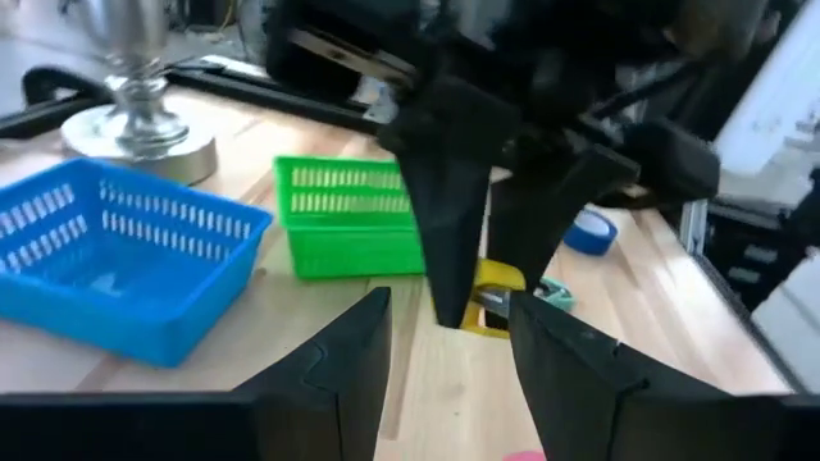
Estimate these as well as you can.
Prompt: Gripper needs to go left or right to reach the stapler @ (493, 297)?
Response: Right

Prompt: Along the gripper's pointing direction, would the stapler @ (493, 297) lie beyond a 6 centimetres advance? Return a boolean.
Response: False

